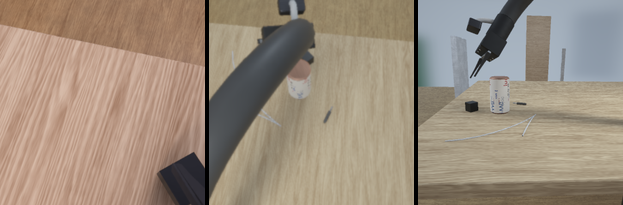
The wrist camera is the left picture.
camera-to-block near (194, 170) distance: 21.7 cm
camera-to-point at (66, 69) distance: 29.4 cm
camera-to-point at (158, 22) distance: 109.0 cm
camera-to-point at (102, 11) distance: 113.9 cm
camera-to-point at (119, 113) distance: 27.2 cm
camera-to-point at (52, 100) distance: 28.4 cm
